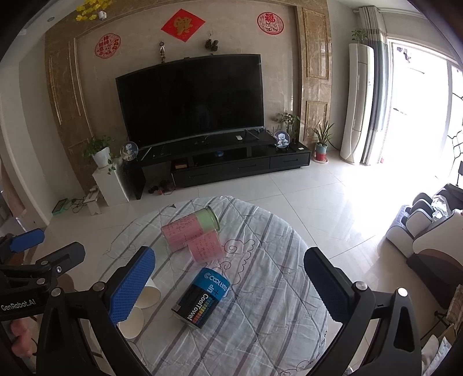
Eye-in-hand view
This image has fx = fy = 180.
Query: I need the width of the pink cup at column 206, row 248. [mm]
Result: 67 mm
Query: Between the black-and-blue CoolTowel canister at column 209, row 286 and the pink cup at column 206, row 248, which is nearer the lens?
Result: The black-and-blue CoolTowel canister
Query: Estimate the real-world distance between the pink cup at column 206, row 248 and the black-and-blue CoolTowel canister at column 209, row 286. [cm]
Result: 9.3 cm
